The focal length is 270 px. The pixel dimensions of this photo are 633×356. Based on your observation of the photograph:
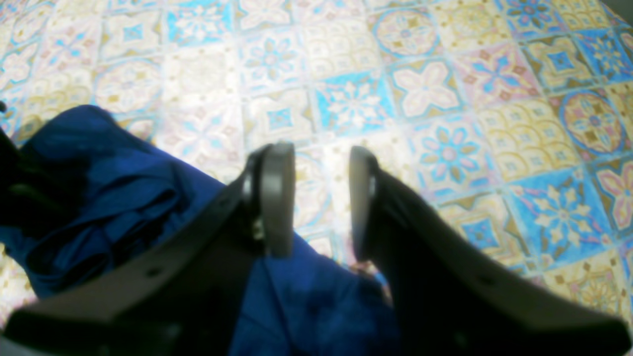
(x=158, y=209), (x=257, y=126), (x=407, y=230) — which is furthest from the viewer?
(x=257, y=126)

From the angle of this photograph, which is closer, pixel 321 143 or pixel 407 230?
pixel 407 230

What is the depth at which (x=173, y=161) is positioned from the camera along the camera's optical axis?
0.287 meters

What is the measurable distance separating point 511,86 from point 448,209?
0.597 ft

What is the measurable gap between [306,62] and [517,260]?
316mm

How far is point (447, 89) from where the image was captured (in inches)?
12.77

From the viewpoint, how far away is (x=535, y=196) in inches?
10.95

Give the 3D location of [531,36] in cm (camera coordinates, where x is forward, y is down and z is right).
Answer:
(35.0, -18.5, 28.2)

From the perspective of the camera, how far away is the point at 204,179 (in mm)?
286

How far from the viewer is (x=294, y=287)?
0.238m

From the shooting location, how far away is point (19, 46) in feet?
1.169

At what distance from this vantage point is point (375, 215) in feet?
0.301

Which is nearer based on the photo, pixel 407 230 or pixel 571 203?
pixel 407 230

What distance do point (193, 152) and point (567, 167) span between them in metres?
0.408

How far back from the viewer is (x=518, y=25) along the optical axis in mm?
356

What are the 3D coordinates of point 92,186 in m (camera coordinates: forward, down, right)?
(0.267, 0.008, -0.222)

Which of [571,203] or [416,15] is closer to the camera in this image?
[571,203]

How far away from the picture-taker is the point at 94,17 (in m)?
0.373

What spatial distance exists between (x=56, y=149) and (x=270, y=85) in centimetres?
23.5

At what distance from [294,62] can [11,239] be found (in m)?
0.342

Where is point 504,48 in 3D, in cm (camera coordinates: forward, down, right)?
(34.4, -16.6, 24.1)

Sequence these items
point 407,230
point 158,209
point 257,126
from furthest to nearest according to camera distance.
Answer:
point 257,126
point 158,209
point 407,230

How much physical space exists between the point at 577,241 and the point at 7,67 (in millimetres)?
696
